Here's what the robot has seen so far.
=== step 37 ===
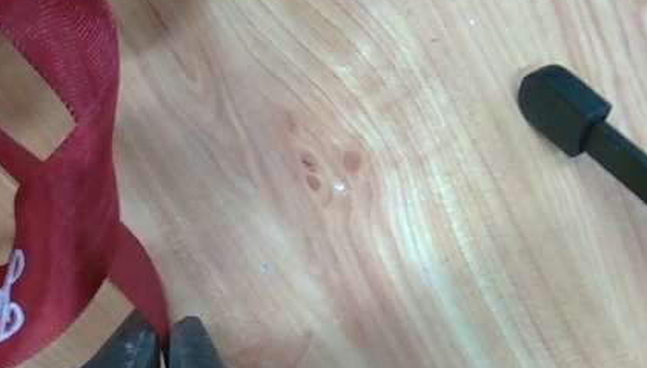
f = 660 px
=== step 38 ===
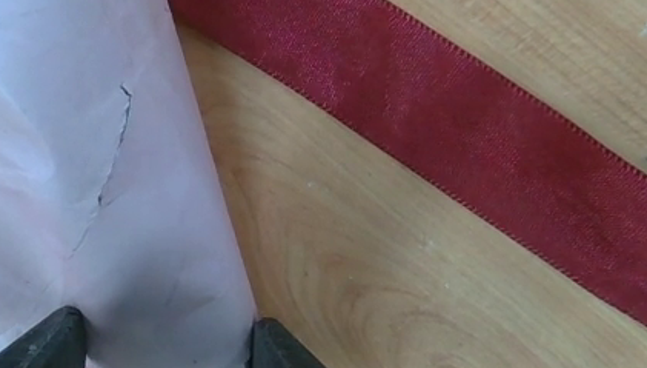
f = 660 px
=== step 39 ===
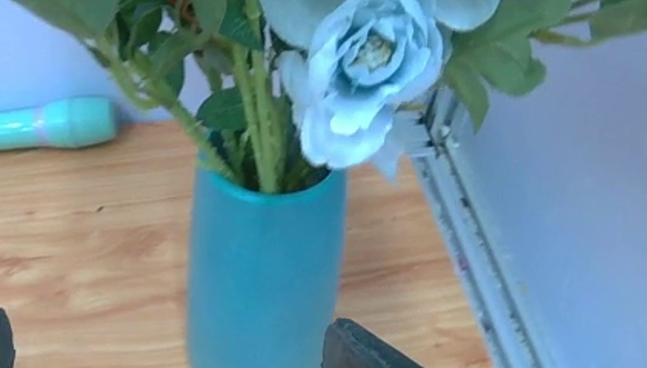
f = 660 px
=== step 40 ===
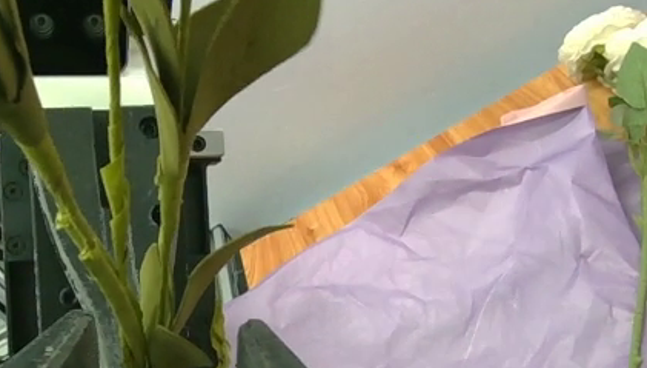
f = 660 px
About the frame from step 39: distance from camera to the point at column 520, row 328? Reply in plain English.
The point at column 520, row 328 sits about 54.1 cm away.
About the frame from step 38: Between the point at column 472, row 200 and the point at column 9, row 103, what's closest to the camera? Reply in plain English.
The point at column 9, row 103 is nearer the lens.
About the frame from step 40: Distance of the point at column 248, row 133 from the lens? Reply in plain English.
78.2 cm or so.
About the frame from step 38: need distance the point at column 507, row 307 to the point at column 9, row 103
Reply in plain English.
My estimate is 11.0 cm.
